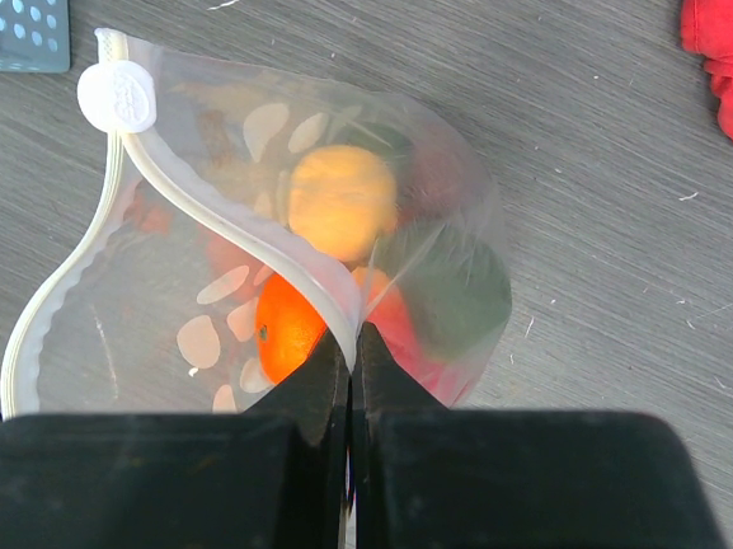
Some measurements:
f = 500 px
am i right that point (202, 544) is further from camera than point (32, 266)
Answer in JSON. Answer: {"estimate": false}
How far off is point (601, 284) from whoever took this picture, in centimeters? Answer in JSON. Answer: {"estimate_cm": 35.3}
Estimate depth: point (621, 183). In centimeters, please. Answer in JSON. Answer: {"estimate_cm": 33.9}
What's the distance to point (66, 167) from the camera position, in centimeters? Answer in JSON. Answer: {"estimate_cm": 37.0}
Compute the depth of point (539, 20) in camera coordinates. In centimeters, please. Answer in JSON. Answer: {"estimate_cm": 32.5}
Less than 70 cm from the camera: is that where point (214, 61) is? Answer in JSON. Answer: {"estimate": true}
